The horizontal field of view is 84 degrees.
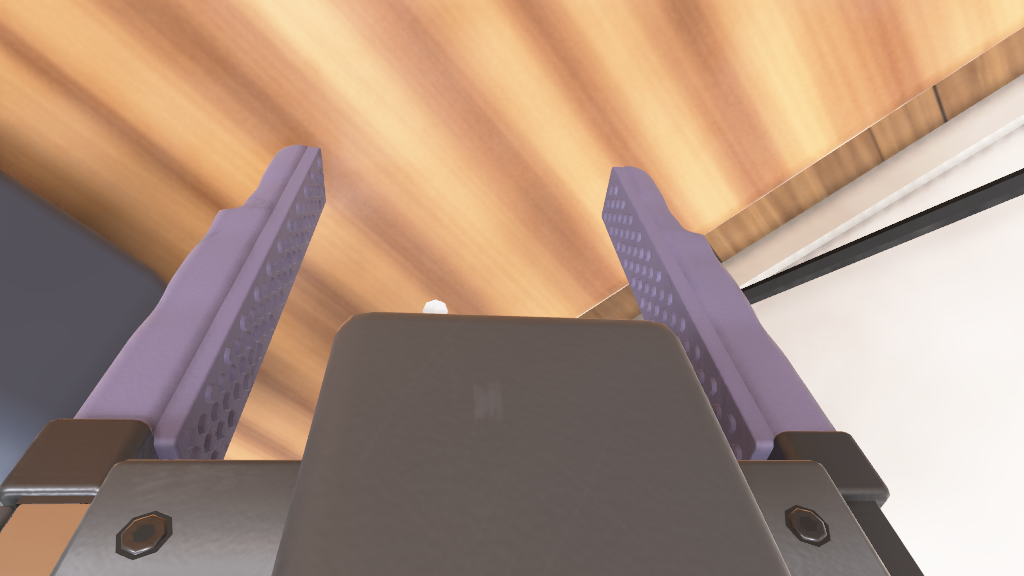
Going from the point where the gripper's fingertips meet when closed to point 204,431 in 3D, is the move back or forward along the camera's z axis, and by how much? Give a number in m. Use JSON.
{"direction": "back", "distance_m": 0.083}

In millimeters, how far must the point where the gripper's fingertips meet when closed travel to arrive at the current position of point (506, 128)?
72

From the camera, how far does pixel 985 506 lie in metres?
0.719

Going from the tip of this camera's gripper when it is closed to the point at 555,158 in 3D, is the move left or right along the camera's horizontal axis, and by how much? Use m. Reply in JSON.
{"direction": "right", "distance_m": 0.030}

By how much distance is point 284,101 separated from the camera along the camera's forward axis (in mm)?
215

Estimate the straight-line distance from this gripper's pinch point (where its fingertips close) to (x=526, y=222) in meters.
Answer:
0.091

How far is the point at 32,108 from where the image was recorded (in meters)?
0.210

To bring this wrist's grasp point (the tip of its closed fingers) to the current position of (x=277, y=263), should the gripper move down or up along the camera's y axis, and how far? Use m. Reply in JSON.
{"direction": "down", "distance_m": 0.025}

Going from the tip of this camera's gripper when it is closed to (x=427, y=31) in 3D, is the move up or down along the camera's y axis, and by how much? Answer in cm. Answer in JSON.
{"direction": "up", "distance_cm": 6.2}

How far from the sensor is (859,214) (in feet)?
3.586

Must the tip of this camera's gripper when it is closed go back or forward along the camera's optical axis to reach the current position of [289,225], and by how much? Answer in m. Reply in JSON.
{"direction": "back", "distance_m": 0.040}

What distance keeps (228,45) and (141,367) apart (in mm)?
160

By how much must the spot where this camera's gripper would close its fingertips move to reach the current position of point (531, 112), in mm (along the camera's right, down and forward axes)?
(20, -39, 60)

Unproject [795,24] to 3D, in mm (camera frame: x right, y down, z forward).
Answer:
(106, -98, 213)

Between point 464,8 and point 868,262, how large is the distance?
1.069 m

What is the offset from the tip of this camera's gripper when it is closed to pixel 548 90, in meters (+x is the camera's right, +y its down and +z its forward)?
(0.026, -0.046, 0.055)

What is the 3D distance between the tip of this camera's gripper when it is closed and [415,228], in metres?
0.091

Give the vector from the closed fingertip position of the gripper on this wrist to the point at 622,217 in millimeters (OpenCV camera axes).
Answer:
(42, 12, -14)

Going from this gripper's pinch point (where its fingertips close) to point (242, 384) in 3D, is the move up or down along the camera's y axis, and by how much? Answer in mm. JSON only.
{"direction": "down", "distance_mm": 47}

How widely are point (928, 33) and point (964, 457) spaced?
2.540 feet
